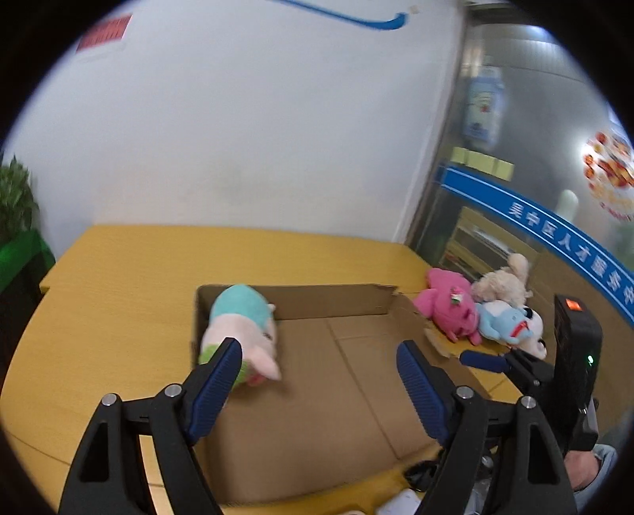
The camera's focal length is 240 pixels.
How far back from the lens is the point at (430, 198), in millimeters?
The point at (430, 198) sits about 1017 millimeters away.
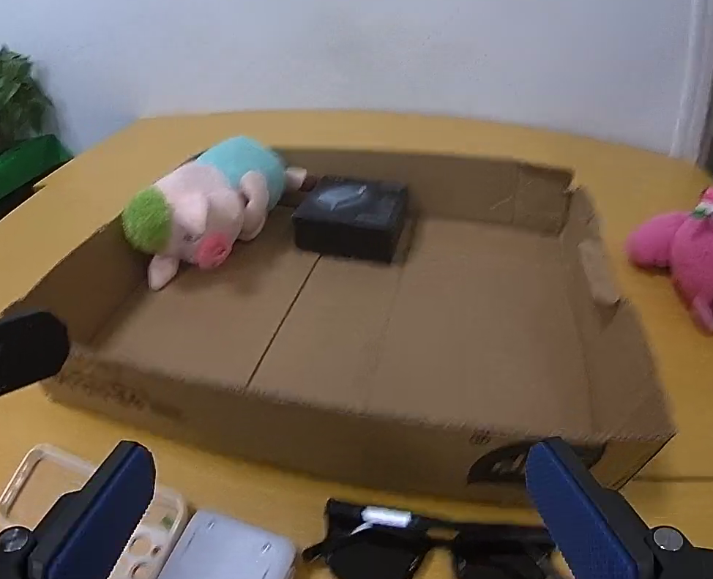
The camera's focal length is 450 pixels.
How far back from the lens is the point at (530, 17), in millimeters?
The point at (530, 17) sits about 723 millimeters away.
